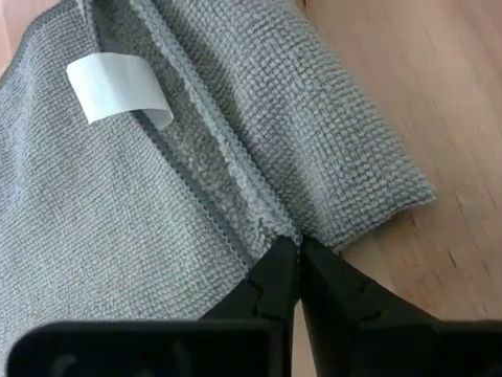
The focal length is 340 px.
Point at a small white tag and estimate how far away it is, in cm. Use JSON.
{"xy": [113, 80], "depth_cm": 11.6}
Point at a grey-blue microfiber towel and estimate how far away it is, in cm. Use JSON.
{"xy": [107, 220], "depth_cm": 12.9}
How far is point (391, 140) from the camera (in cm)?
9.2
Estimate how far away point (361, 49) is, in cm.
10.2
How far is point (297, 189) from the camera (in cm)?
10.1
